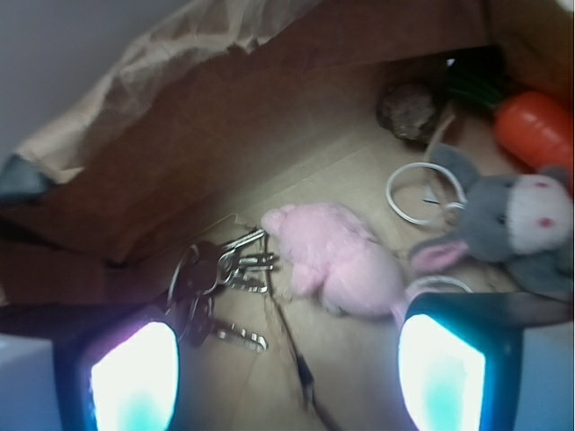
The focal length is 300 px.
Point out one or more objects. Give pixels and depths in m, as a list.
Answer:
- pink plush toy [337,260]: 0.130 m
- silver keys [220,279]: 0.171 m
- orange toy carrot [539,130]: 0.118 m
- grey plush animal [517,220]: 0.104 m

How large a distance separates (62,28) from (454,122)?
19.6 centimetres

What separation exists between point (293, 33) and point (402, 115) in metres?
0.072

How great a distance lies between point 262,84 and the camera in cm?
15.5

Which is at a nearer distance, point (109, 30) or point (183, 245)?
point (109, 30)

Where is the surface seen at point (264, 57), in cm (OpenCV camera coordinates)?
(-0.4, -7.1, 12.8)

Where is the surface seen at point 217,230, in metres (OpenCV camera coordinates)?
(-0.034, 0.007, 0.185)

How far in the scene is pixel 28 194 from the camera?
9.4cm

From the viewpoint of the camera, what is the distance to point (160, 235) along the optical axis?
19.5 cm

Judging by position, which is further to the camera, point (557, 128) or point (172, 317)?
point (172, 317)

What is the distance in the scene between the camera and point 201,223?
19.2 cm

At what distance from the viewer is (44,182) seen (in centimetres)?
9.8

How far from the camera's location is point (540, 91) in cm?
11.9

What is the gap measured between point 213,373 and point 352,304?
0.289ft

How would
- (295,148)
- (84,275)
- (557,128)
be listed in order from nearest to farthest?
1. (557,128)
2. (84,275)
3. (295,148)

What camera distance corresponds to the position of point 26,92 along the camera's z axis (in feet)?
0.423

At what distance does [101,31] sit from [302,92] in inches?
4.09

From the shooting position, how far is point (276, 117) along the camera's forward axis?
17.4 centimetres
